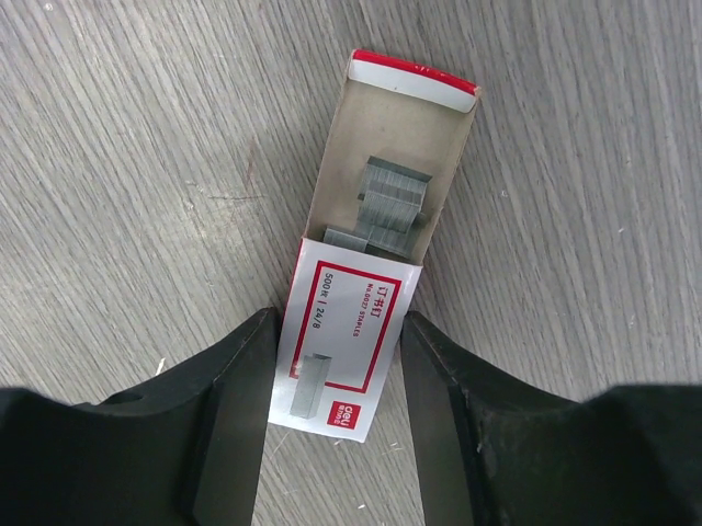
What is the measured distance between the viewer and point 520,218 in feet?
0.461

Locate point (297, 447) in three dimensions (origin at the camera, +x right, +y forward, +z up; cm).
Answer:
(-1.9, 17.0, -7.1)

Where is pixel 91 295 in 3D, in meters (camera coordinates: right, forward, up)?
(-0.088, 0.149, -0.010)

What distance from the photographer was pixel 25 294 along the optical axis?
14.9 cm

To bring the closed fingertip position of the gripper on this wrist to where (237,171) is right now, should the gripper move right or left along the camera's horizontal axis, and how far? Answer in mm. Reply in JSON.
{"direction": "left", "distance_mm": 32}

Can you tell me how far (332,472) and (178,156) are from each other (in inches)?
5.25

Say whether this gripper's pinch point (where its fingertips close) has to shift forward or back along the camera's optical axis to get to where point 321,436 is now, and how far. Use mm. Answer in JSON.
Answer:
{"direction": "forward", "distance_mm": 19}

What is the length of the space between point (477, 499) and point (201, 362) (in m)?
0.062

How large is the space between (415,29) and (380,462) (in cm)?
15.5

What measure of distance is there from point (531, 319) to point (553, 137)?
2.44 inches

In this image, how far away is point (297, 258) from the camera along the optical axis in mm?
135

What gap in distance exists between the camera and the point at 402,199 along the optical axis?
13.3 centimetres

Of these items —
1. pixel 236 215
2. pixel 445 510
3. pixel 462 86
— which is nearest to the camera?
pixel 445 510

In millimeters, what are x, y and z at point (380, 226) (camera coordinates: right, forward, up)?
(11, 137, 13)

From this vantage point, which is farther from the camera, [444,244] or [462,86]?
[444,244]

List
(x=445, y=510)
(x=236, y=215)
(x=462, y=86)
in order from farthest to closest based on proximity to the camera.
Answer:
1. (x=236, y=215)
2. (x=462, y=86)
3. (x=445, y=510)

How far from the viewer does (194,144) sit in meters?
0.133

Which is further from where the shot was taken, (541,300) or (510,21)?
(541,300)

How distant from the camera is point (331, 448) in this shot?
170 mm

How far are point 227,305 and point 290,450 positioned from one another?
6.6cm

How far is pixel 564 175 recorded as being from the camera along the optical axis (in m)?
0.136

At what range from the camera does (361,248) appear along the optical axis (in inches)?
5.42

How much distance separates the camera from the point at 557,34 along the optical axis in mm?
123

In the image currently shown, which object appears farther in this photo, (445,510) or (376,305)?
(376,305)

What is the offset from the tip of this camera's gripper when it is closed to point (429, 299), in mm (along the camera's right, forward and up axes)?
(31, 0, 7)

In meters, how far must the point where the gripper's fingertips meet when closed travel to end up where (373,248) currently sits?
0.029
